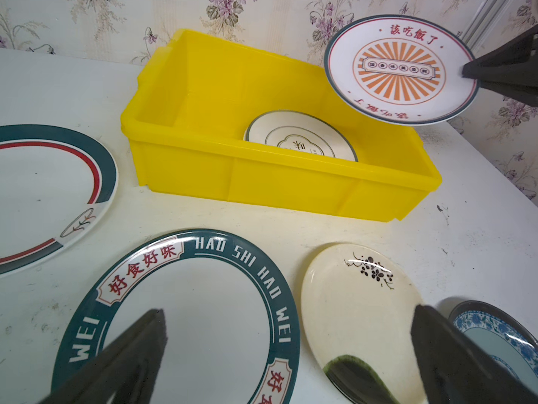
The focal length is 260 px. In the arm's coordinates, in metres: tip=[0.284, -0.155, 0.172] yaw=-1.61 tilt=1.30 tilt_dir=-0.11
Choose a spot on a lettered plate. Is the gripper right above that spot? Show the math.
Lettered plate: at (176, 306)
Going straight down, the gripper lands at: (234, 402)
Error right in the picture ≈ -0.061 m
Error up in the picture ≈ 0.060 m
Picture right, in the arm's axes = (cos(yaw), sin(yaw)) = (cos(-1.61), sin(-1.61)) = (-0.039, -0.999)
Picture up, in the arm's axes = (-sin(yaw), cos(yaw)) = (0.999, -0.039)
Move = error right × picture right + error up × picture up = -0.061 × (-0.039, -0.999) + 0.060 × (0.999, -0.039) = (0.062, 0.059) m
Goal = tip + move = (0.284, -0.155) + (0.062, 0.059) = (0.346, -0.096) m
Length of the move = √(0.062² + 0.059²) = 0.086 m
Lined up (within 0.02 m)? 0.086 ≥ 0.02, so no
